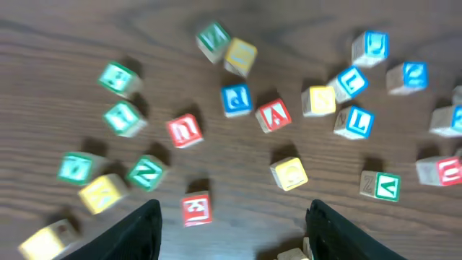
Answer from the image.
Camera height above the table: 11.6 inches
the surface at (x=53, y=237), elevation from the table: 1.2 inches
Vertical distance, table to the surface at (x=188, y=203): 1.2 inches
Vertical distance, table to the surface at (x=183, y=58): 0.0 inches
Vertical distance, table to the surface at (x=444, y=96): 0.0 inches
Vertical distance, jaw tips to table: 7.7 inches
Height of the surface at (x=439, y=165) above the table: 1.2 inches
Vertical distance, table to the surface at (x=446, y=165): 1.2 inches
